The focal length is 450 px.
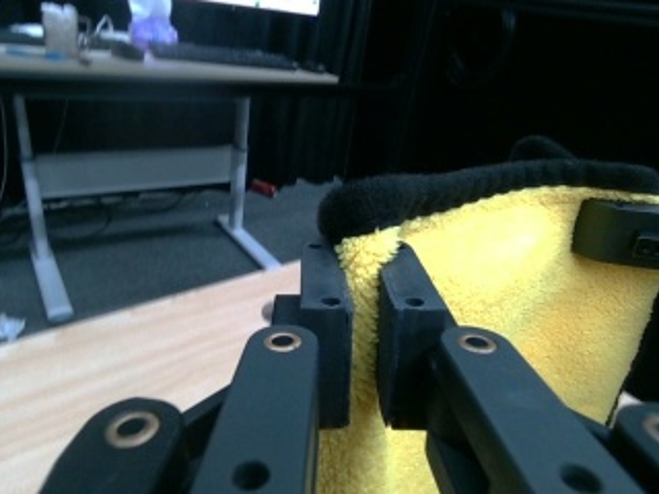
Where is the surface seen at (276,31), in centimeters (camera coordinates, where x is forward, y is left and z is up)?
(181.9, 21.8, 88.6)

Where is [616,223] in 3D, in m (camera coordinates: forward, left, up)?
(0.159, -0.099, 0.008)

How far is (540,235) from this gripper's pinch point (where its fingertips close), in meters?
0.083

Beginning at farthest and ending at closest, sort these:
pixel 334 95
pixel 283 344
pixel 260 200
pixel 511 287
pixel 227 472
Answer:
pixel 260 200, pixel 334 95, pixel 511 287, pixel 283 344, pixel 227 472

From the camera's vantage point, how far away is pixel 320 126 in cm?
234.3

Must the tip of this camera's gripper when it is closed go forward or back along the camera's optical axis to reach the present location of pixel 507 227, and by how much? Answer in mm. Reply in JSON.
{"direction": "forward", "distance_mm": 33}

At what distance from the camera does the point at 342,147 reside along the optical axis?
2504 millimetres

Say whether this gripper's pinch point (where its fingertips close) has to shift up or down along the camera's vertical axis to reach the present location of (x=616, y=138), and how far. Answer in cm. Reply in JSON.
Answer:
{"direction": "up", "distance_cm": 25.8}

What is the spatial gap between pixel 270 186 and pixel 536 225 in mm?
2200

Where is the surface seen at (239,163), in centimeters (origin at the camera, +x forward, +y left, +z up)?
(175.5, 35.8, 33.1)

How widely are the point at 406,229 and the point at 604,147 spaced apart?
3.887 feet

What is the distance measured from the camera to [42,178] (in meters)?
1.409

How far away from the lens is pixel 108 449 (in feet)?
0.165

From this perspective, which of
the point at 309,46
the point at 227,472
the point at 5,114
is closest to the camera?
the point at 227,472

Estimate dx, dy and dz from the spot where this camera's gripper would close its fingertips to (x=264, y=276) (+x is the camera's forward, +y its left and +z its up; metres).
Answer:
(0.453, 0.088, -0.032)

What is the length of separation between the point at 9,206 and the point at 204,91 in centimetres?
112.0

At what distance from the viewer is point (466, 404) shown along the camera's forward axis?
0.203 ft

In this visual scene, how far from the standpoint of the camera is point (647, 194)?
170mm

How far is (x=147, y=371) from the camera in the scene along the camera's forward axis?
40.1cm

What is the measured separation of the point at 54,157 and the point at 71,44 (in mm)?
537

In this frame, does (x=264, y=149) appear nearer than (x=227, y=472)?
No

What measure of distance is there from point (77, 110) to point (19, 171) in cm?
32.8

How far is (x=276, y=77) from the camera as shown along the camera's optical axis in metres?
1.218

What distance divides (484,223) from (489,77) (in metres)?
1.308

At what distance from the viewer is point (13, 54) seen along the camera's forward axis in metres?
0.953

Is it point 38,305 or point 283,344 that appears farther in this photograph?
point 38,305

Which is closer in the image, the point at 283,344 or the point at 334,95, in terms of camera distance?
the point at 283,344
